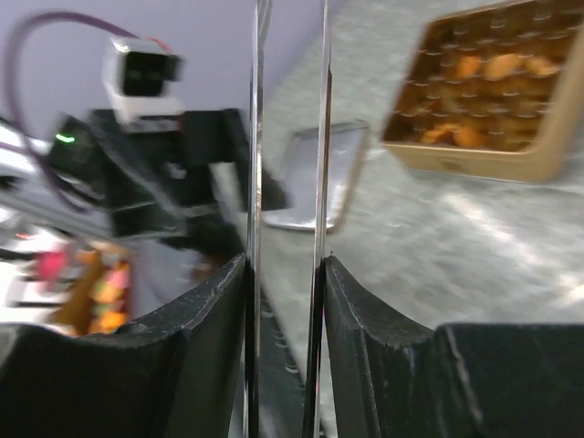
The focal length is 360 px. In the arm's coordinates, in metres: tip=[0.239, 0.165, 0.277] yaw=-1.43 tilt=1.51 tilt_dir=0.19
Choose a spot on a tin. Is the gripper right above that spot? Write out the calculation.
Tin: pixel (493, 162)
Where the gripper would land: (504, 369)
Offset right in the picture ≈ 0.058 m (as if seen from straight overhead; perspective puts the point's pixel left of the landing spot)
Offset up in the picture ≈ 0.176 m
Picture right, in the arm's axes = (cos(yaw), sin(yaw)) = (cos(-1.43), sin(-1.43)) = (0.140, -0.990)
Picture up, in the arm's axes = (-sin(yaw), cos(yaw)) = (0.990, 0.140)
Move = offset right × picture right + offset up × picture up = 0.058 × (0.140, -0.990) + 0.176 × (0.990, 0.140) = (0.182, -0.033) m
Target = tip + move = (0.239, 0.165) + (0.182, -0.033) = (0.421, 0.132) m
Distance to move = √(0.182² + (-0.033)²) = 0.185 m
Lined up (within 0.02 m)? 0.185 ≥ 0.02, so no
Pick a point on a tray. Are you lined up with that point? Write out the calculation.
Tray: pixel (345, 173)
Where the gripper would land: (504, 369)
Offset right in the picture ≈ -0.133 m
Offset up in the picture ≈ 0.297 m
Picture right, in the arm's axes = (cos(yaw), sin(yaw)) = (cos(-1.43), sin(-1.43)) = (0.140, -0.990)
Picture up, in the arm's axes = (-sin(yaw), cos(yaw)) = (0.990, 0.140)
Move = offset right × picture right + offset up × picture up = -0.133 × (0.140, -0.990) + 0.297 × (0.990, 0.140) = (0.275, 0.173) m
Target = tip + move = (0.239, 0.165) + (0.275, 0.173) = (0.514, 0.338) m
Distance to move = √(0.275² + 0.173²) = 0.325 m
Lined up (within 0.02 m)? 0.325 ≥ 0.02, so no
